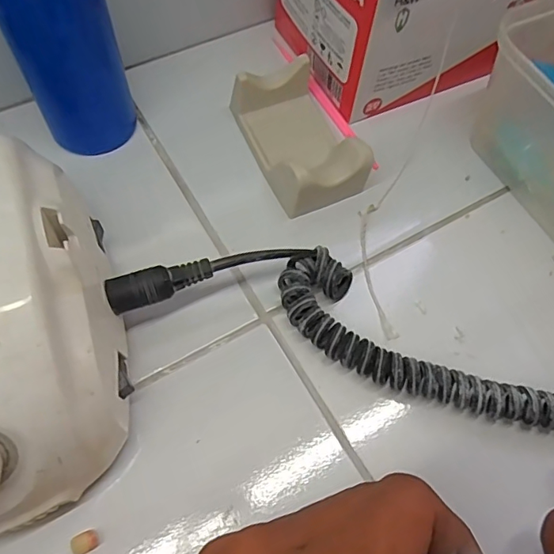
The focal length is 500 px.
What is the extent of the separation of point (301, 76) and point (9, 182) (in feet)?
0.572

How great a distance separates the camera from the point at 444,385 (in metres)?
0.221

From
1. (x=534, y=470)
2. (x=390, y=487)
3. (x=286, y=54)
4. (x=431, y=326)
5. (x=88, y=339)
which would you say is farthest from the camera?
(x=286, y=54)

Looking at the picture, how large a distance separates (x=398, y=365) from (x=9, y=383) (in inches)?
6.04

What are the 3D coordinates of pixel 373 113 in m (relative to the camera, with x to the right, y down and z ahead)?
(0.059, -0.100, 0.308)

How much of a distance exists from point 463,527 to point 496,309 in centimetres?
11.8

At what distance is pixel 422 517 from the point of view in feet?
0.511

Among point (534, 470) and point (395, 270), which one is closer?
point (534, 470)

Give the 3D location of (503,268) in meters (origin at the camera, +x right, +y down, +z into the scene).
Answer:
(0.121, -0.004, 0.267)

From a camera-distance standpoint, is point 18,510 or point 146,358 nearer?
point 18,510

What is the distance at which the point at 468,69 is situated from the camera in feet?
0.889

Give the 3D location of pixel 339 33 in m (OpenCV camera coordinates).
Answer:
(0.034, -0.132, 0.272)

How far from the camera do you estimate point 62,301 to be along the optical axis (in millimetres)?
180

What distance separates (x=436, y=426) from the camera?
0.226m

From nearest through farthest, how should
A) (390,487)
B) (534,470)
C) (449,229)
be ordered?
(390,487), (534,470), (449,229)

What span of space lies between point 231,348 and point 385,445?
0.274ft

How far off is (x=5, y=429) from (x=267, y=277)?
0.137m

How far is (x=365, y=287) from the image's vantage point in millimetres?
259

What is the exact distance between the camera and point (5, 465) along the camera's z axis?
0.557 feet

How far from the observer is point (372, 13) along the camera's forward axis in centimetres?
24.4

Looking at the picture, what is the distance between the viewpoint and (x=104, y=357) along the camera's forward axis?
195 mm

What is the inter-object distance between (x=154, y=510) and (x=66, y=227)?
12.7 cm
